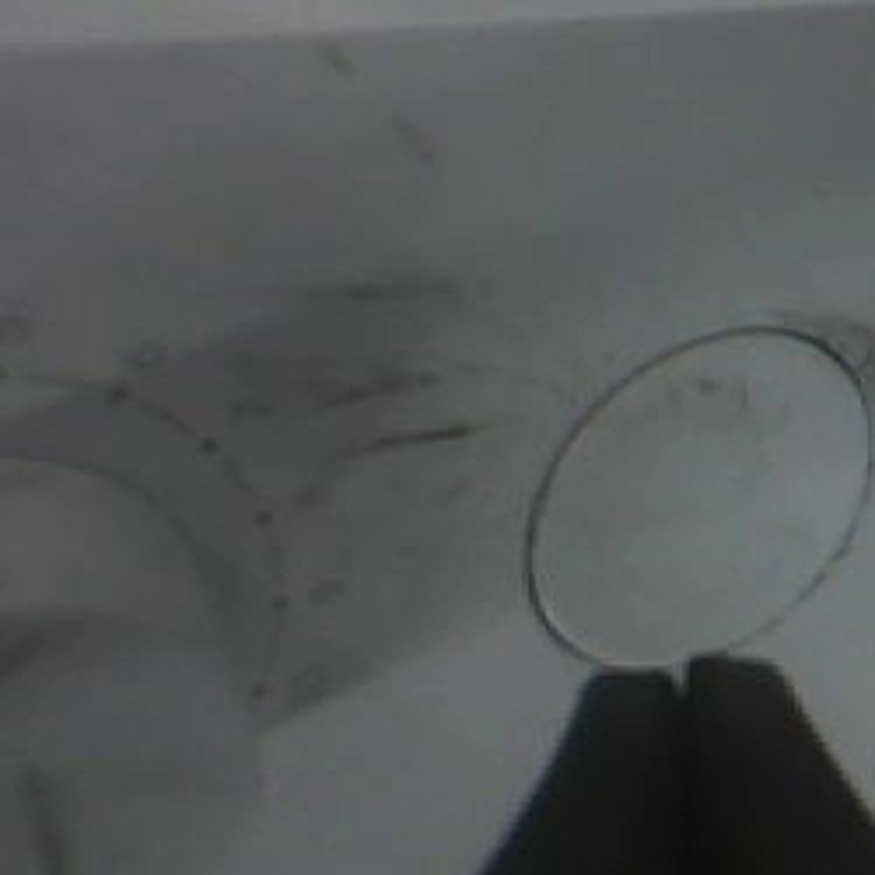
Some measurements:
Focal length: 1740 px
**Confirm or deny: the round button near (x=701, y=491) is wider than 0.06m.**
No.

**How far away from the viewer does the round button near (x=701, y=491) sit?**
157mm.

